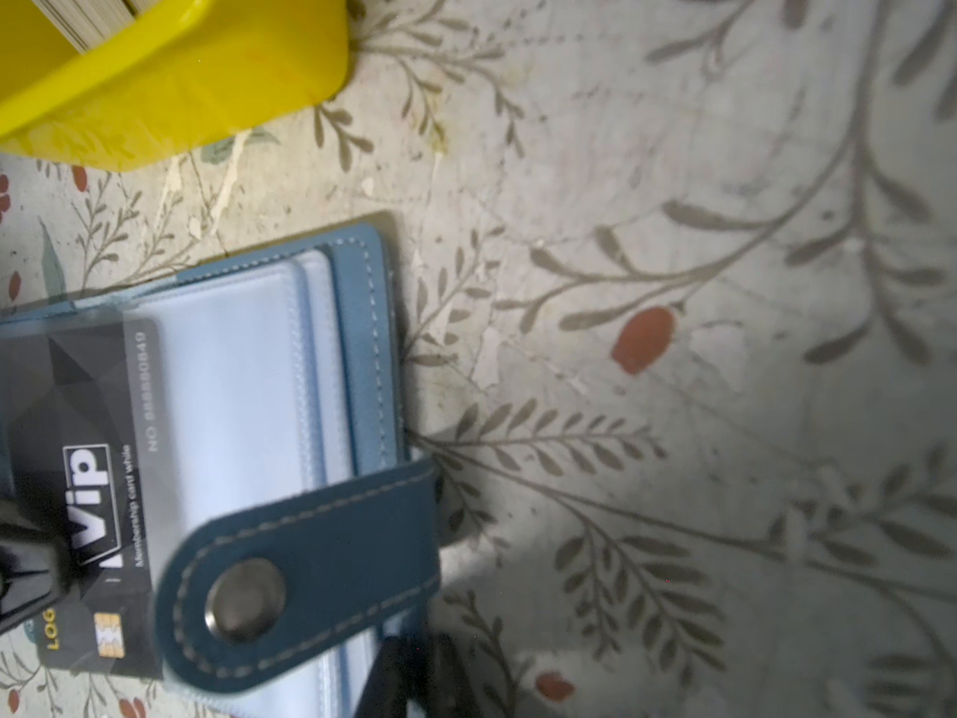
**Measure the sideways offset of the black VIP credit card from the jaws. [meters] Format: JSON Use signs: + is right.**
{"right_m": -0.085}

**In the wrist cam, what up/down offset separates the end effector's pointing axis from the black VIP credit card? [meters] Format: JSON Positive means down.**
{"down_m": -0.015}

**Give the lateral move that would center the gripper on the yellow tray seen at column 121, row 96. [meters] Format: JSON Use signs: + is right.**
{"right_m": -0.052}

**pointing at the blue card holder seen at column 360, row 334: required horizontal and vertical move
[meters] Format: JSON Use signs: + is right and down.**
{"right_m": -0.013, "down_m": -0.057}

